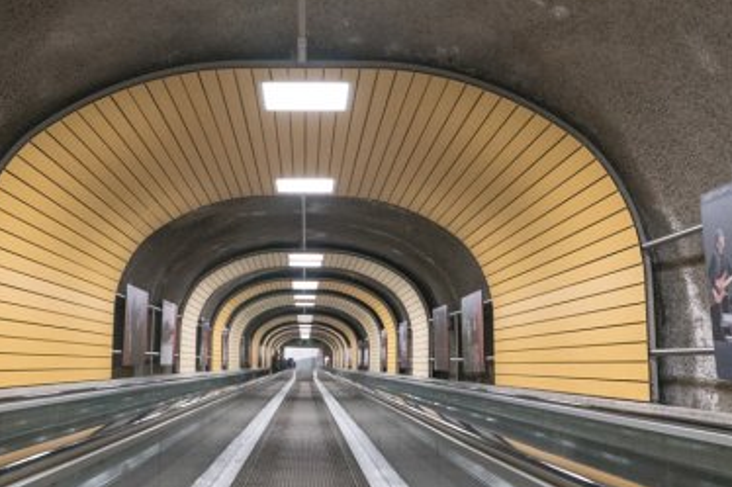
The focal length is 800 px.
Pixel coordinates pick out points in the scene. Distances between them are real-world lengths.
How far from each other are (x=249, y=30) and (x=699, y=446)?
5.77 metres

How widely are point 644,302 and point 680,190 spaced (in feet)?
4.24

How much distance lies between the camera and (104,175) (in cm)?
1061

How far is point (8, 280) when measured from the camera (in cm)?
898

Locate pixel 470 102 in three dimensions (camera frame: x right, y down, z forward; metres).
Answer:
(1.20, -1.65, 9.21)

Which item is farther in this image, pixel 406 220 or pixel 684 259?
pixel 406 220

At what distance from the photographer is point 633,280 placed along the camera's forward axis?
8703 mm

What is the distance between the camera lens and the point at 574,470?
9.09ft

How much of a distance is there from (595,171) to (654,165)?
1.02 metres

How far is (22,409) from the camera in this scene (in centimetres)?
488

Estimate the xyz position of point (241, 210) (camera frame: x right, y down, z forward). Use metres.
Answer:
(-2.54, -0.70, 16.04)

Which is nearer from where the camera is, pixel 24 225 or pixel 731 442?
pixel 731 442

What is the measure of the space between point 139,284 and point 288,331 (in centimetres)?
4559

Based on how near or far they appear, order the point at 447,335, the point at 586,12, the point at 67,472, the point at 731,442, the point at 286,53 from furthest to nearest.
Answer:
1. the point at 447,335
2. the point at 286,53
3. the point at 586,12
4. the point at 731,442
5. the point at 67,472

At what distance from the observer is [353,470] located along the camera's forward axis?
7.53m

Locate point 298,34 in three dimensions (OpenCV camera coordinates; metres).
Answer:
(-0.69, -2.13, 7.87)

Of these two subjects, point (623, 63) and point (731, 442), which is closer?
point (731, 442)

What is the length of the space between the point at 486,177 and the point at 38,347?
252 inches

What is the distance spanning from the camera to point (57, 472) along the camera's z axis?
265cm

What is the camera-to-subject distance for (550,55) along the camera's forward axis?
778 centimetres

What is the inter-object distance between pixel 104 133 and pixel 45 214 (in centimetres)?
127

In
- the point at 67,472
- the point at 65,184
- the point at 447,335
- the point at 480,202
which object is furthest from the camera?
the point at 447,335

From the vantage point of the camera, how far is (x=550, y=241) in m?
10.9
